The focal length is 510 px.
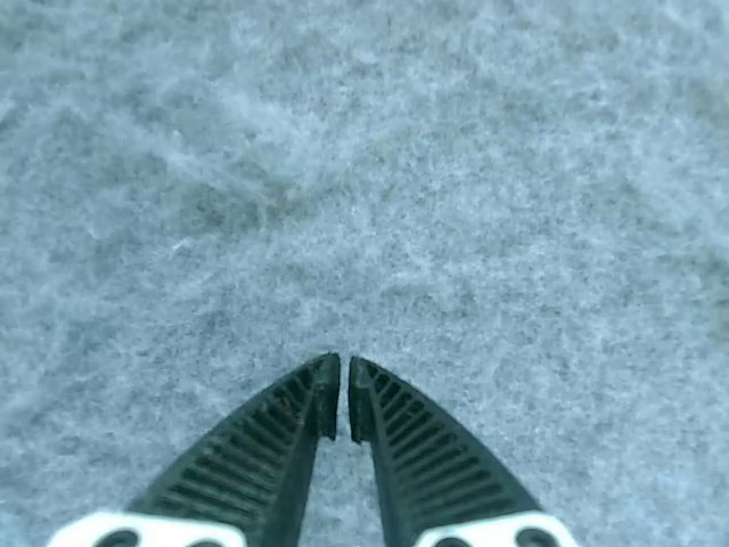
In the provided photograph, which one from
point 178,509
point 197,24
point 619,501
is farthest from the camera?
point 197,24

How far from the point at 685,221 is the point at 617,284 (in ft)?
0.082

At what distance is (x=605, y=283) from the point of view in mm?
135

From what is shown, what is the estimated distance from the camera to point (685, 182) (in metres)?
0.138

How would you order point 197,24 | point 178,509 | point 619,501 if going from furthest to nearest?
point 197,24 → point 619,501 → point 178,509

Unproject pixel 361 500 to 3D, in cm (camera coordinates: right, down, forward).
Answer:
(-0.4, 5.7, 12.9)

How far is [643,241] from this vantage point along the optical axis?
137 millimetres

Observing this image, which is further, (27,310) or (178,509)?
(27,310)

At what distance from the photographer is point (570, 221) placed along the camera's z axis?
0.138 metres

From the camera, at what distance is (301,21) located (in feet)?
0.490

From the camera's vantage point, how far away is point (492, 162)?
0.141m

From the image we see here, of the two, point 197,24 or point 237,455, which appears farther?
point 197,24

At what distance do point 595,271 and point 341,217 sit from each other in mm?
69

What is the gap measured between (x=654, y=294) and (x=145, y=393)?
13.6 centimetres

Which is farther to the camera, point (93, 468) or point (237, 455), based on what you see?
point (93, 468)

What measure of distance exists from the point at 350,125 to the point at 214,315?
6.4 centimetres

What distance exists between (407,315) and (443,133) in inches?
2.02

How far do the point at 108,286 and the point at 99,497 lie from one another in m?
0.054

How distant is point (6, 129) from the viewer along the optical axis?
0.148 m

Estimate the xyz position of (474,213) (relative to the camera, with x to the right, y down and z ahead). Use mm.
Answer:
(26, -16, 139)

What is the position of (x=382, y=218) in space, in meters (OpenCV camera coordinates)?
(0.001, -0.015, 0.140)

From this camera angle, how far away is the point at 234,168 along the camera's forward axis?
0.470 feet

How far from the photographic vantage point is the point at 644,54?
0.144 m
